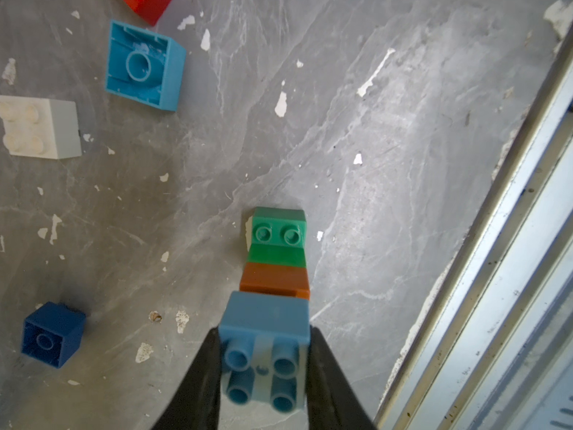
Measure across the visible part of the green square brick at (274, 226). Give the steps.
Physical size ≈ 3.0 cm
Edges: (252, 225), (306, 229)
Size in the image = √((306 − 252)² + (229 − 225)²) = 54 px
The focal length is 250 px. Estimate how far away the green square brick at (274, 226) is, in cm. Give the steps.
Distance from the camera = focal length × physical size ÷ size in the image = 250 × 3.0 ÷ 54 = 13.9 cm
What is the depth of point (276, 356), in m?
0.077
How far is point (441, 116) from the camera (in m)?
0.135
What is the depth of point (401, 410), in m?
0.188
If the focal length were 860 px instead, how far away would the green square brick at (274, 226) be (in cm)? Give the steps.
Distance from the camera = focal length × physical size ÷ size in the image = 860 × 3.0 ÷ 54 = 47.8 cm
